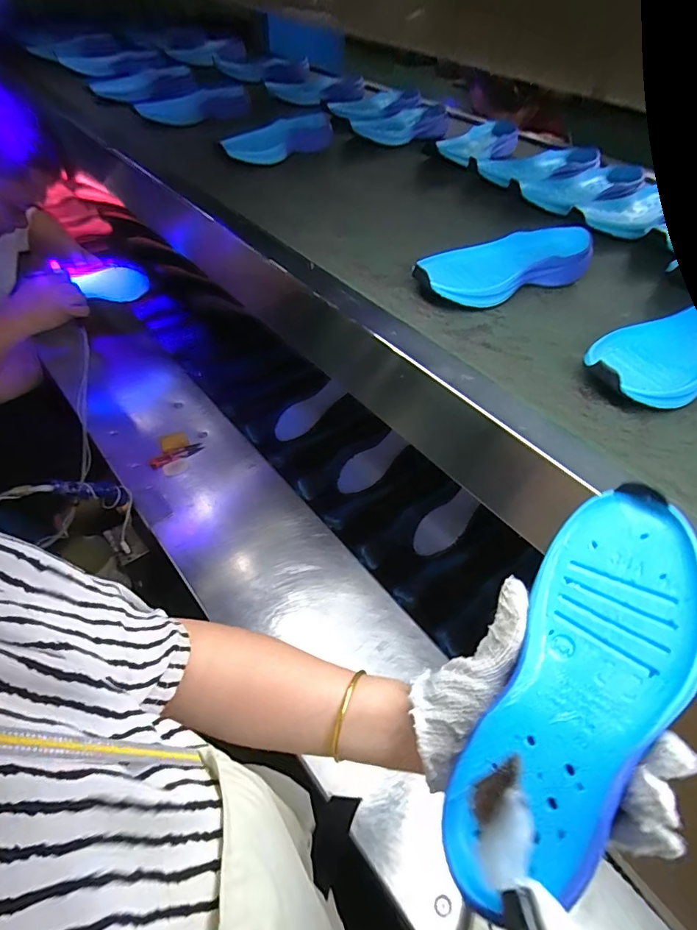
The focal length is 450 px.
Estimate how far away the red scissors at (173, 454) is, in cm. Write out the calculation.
Edges: (150, 464), (202, 446)
Physical size across the line of sight ~ 10.9 cm
Size in the image = sqrt((202 - 150)**2 + (464 - 446)**2) = 55 px
Depth = focal length * physical size / size in the image = 450 * 10.9 / 55 = 89.2 cm
